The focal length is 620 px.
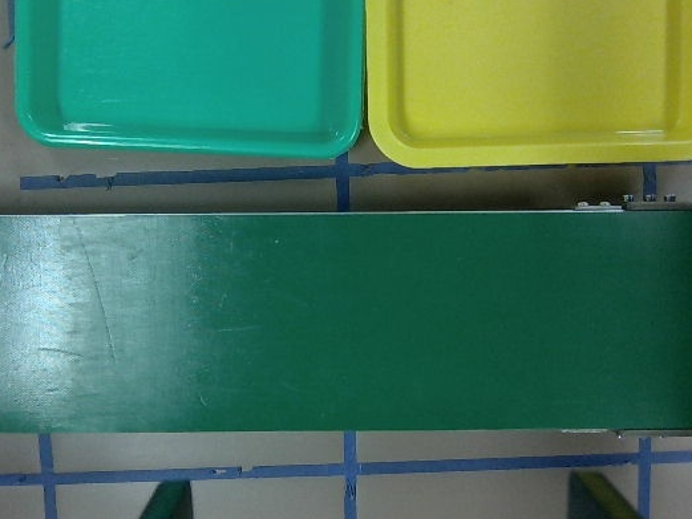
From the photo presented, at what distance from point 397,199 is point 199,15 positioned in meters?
0.20

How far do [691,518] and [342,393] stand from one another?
1.055ft

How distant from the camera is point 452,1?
18.30 inches

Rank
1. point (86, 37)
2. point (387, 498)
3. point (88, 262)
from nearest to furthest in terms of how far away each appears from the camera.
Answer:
point (88, 262) → point (86, 37) → point (387, 498)

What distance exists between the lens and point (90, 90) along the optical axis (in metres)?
0.47

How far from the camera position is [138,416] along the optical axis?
41.6cm

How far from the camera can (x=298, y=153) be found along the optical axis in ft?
1.46

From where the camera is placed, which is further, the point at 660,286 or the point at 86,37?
the point at 86,37

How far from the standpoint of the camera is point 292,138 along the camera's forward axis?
0.46 m

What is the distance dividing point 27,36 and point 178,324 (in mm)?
238

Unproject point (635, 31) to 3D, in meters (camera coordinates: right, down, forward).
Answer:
(0.216, -0.171, 0.469)

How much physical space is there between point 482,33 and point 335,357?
10.42 inches

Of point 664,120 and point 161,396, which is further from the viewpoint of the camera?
point 664,120

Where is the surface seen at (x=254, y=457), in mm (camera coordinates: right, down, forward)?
(-74, 159, 494)

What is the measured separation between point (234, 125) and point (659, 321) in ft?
1.09

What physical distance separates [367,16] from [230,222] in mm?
174

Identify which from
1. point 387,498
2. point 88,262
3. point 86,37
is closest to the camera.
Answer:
point 88,262

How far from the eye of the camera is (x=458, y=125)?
0.47 m

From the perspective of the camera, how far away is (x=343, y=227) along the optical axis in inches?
16.10

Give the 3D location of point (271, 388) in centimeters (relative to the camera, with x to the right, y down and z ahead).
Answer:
(-5.0, 8.7, 41.6)

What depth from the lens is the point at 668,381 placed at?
1.378 feet

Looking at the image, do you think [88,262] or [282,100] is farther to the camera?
[282,100]

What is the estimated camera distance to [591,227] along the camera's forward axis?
0.41 meters
